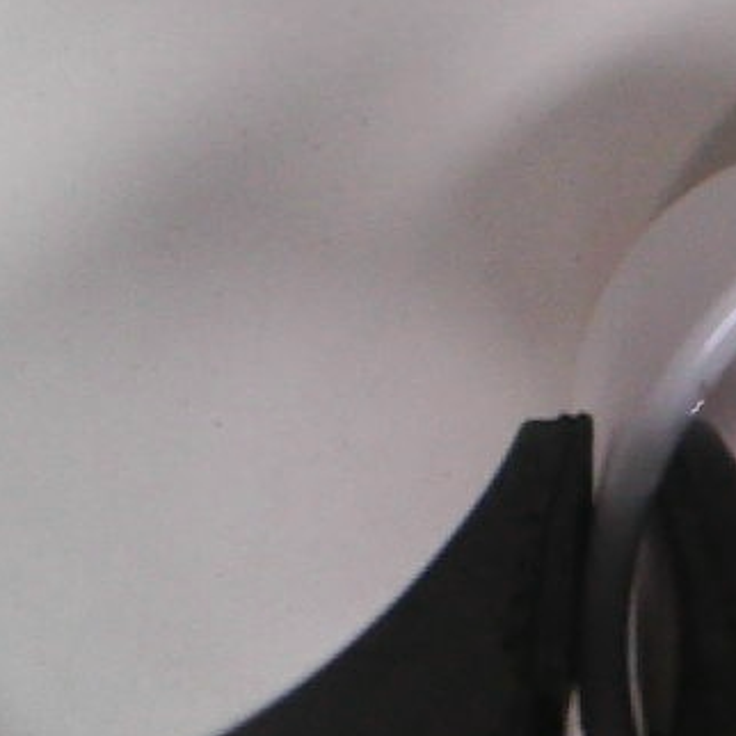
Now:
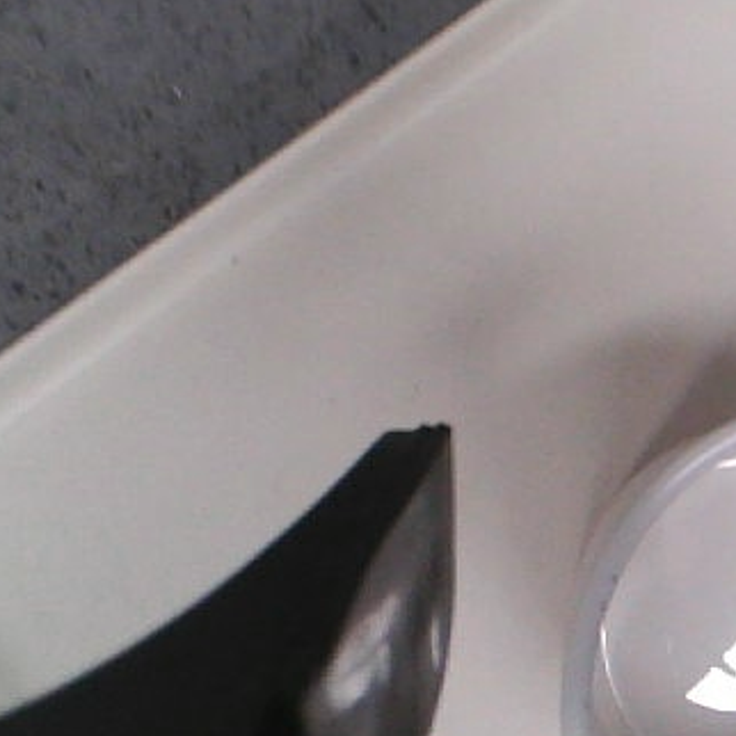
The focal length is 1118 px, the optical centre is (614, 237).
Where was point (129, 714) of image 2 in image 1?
on the gripper
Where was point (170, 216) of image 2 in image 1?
out of view
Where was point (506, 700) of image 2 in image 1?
hidden
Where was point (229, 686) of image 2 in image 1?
on the gripper
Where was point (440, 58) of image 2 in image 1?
out of view
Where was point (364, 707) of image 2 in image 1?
on the gripper
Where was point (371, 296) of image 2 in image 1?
out of view
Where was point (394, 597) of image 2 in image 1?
on the gripper
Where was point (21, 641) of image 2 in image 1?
out of view
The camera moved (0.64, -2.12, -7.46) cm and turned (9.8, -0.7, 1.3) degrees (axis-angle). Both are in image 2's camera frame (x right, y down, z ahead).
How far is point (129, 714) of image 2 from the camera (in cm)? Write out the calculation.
Same point in image 1: it moves with the camera, so can't triangulate
Estimated depth ~ 6.7 cm
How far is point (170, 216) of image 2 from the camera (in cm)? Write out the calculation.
Same point in image 1: out of view, so can't triangulate
Estimated depth ~ 26.6 cm
